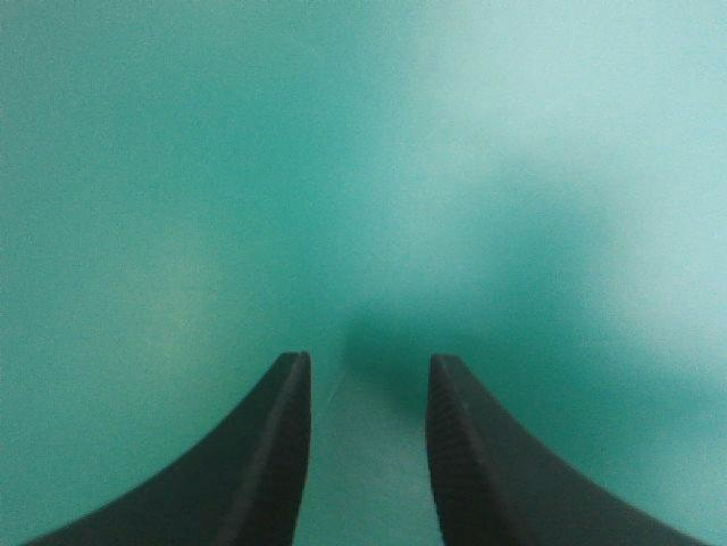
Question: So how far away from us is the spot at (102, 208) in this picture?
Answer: 17.7 cm

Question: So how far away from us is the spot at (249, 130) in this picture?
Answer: 16.0 cm

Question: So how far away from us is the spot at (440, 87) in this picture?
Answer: 14.3 cm

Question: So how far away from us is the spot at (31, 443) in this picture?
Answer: 19.1 cm

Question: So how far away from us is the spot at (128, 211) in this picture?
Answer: 17.4 cm

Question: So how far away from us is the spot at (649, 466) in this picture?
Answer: 13.3 cm

